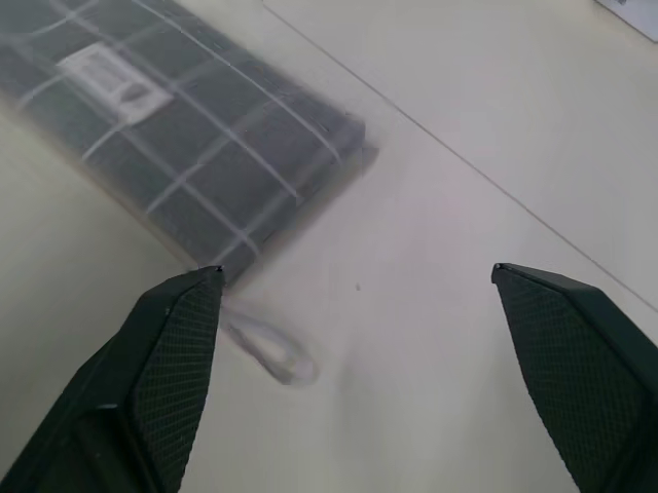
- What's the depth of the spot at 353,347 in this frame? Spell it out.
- Eight inches
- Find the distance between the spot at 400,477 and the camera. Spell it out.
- Seven inches
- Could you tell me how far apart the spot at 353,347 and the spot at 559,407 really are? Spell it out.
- Five inches
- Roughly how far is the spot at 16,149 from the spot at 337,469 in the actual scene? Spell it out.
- Nine inches
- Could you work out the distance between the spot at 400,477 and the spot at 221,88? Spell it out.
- Nine inches
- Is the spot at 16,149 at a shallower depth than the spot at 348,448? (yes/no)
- No
